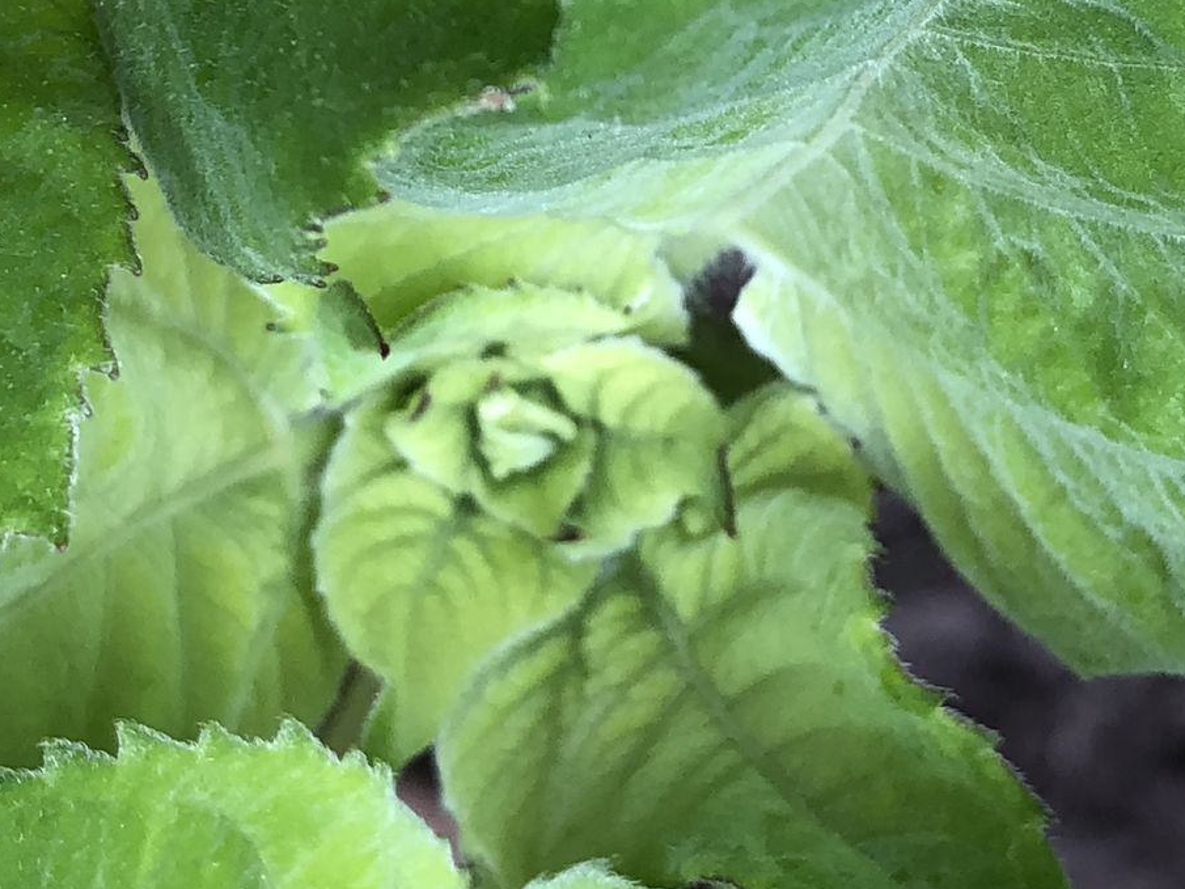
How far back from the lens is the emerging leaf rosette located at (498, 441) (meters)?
0.280 m or so.

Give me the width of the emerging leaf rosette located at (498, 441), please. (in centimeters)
4.3 cm wide.

